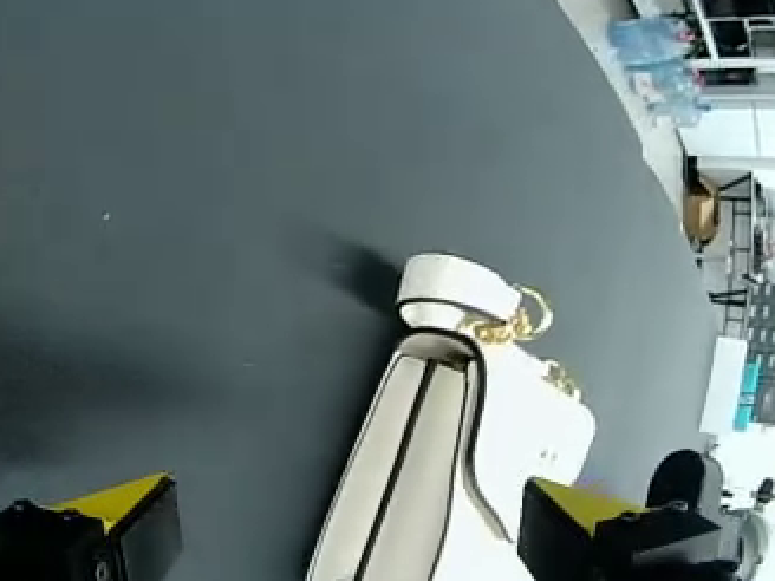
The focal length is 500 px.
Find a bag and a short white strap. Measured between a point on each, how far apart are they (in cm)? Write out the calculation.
Bag: pixel (471, 414), depth ≈ 20.1 cm
Short white strap: pixel (445, 289), depth ≈ 19.5 cm
Difference across the image ≈ 5.3 cm
Depth difference = 20.1 − 19.5 = 0.6 cm
Distance = √(difference across the image² + depth difference²) = √(5.3² + 0.6²) = 5.3 cm
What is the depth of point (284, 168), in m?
0.188
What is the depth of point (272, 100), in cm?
18.0
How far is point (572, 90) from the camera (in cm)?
35.6
